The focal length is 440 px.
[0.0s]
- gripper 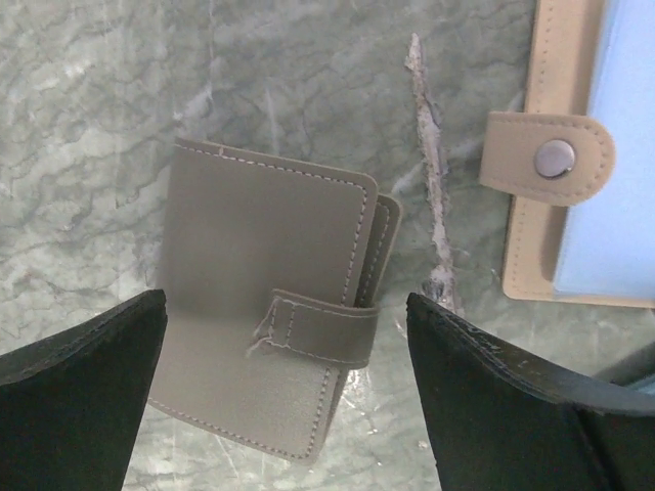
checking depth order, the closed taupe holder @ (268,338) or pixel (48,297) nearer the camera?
closed taupe holder @ (268,338)

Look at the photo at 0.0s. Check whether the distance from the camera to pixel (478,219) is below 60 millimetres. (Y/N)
N

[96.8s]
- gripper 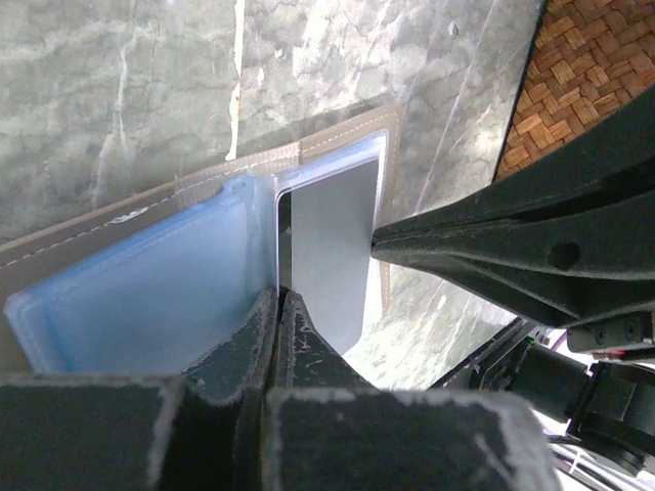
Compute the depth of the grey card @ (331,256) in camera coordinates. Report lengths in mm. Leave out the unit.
171

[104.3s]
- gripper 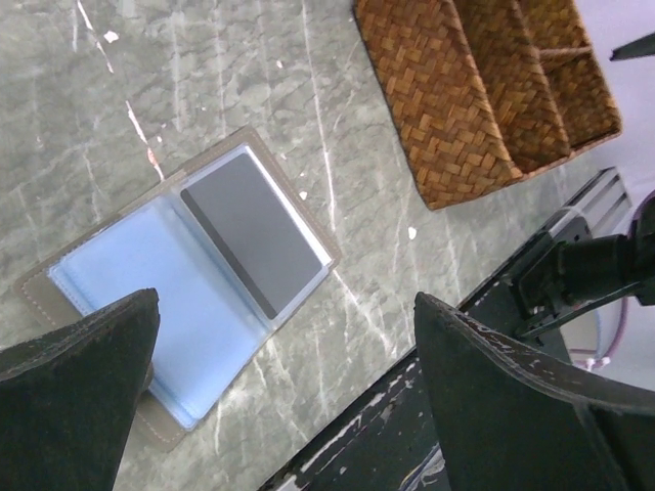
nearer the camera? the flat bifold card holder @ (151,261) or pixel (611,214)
flat bifold card holder @ (151,261)

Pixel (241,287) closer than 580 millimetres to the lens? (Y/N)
Y

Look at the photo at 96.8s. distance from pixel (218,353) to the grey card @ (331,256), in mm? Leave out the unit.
87

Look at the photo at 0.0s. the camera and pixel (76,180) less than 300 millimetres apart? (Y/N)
Y

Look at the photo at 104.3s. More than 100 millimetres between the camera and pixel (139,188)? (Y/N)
Y

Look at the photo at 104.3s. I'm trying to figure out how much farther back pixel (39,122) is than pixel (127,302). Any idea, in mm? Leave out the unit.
78

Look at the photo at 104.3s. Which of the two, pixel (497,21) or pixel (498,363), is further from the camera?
pixel (497,21)

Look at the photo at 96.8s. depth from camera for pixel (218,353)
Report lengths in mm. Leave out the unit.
89

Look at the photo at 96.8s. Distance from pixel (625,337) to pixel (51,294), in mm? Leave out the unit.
160

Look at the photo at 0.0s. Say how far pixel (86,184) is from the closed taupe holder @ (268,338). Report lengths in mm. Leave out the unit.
93

